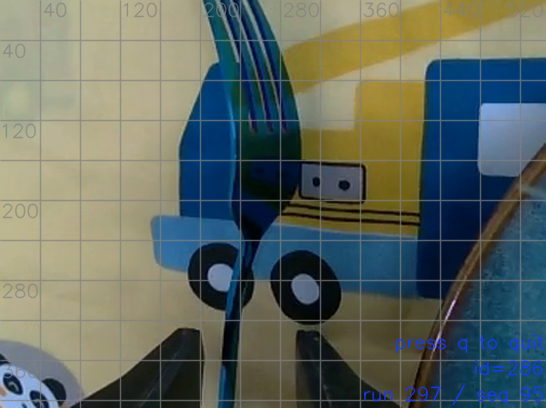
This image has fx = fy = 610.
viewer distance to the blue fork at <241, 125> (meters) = 0.139
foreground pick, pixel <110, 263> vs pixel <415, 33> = pixel <415, 33>
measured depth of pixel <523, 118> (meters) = 0.126
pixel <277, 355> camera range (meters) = 0.152
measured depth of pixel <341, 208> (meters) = 0.141
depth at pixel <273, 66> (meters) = 0.142
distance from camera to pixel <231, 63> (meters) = 0.142
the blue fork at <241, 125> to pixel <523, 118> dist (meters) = 0.059
